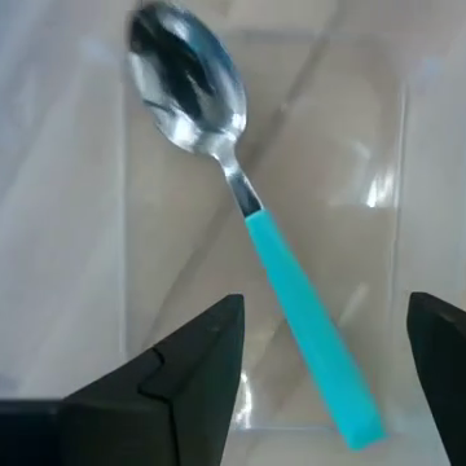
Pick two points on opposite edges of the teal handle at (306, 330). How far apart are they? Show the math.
Actual size ~ 1.6 cm
Opposite edges: (293, 337), (330, 320)
Apparent size = sqrt((330 - 293)**2 + (337 - 320)**2) = 41 px
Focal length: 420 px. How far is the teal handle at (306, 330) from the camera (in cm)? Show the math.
Depth = focal length * actual size / apparent size = 420 * 1.6 / 41 = 16.4 cm
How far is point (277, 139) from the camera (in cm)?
17.8
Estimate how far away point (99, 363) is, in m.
0.19
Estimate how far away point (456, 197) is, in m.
0.18
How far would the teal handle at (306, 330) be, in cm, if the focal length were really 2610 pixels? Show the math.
Depth = focal length * actual size / apparent size = 2610 * 1.6 / 41 = 101.9 cm
